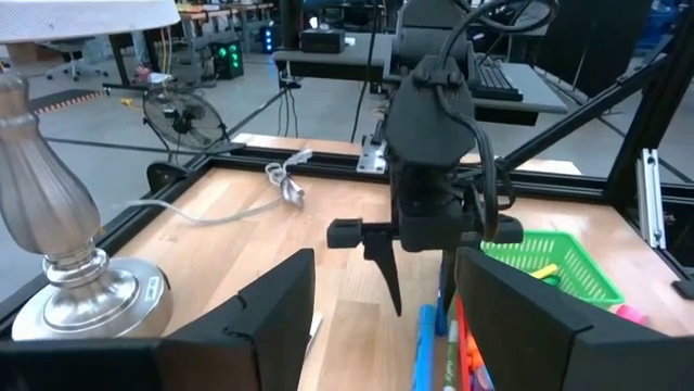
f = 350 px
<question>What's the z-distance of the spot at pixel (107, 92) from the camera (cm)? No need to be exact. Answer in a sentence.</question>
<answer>The spot at pixel (107, 92) sits about 407 centimetres away.</answer>
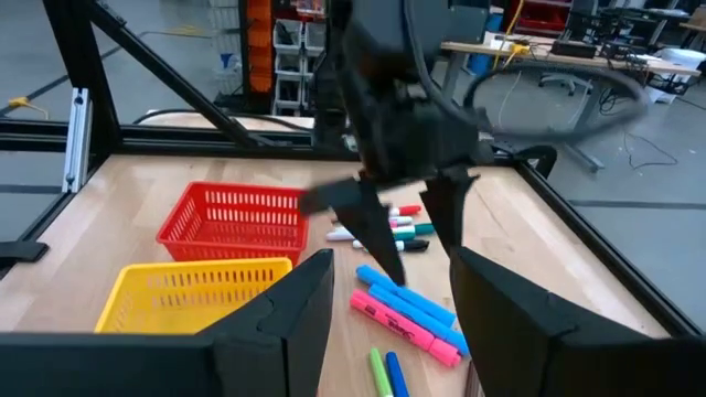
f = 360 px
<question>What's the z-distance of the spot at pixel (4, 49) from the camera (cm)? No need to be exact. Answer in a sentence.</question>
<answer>The spot at pixel (4, 49) sits about 306 centimetres away.</answer>
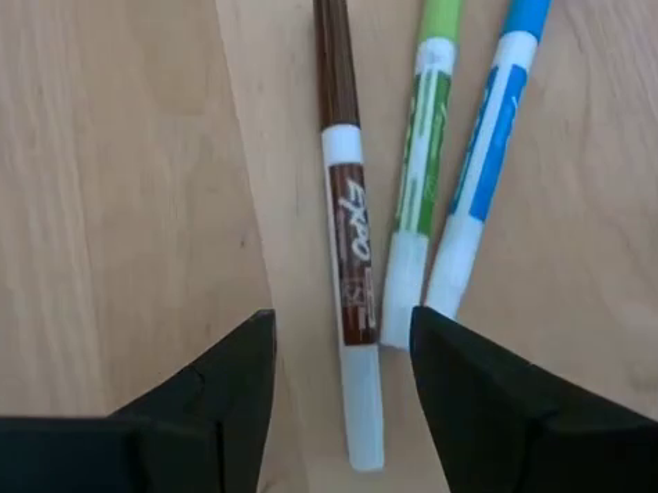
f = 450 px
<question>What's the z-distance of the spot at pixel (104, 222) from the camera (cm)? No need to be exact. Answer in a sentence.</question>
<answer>The spot at pixel (104, 222) sits about 12 centimetres away.</answer>
